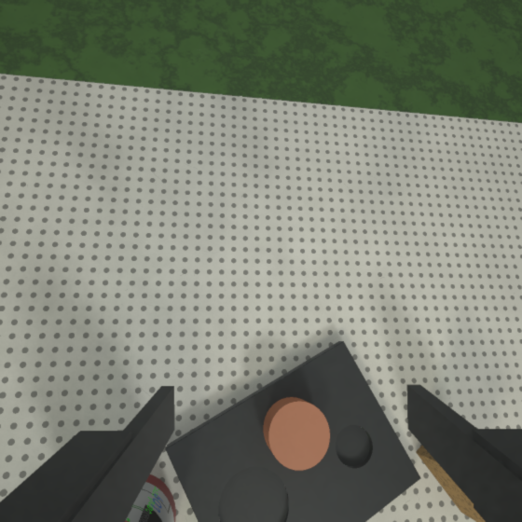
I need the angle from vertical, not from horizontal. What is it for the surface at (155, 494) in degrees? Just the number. 0
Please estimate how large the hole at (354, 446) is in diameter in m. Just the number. 0.03
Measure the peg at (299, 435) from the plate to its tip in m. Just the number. 0.02
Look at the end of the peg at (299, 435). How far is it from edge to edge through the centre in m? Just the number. 0.04
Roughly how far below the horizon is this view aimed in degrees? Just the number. 73
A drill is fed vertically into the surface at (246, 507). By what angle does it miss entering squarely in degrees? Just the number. 0
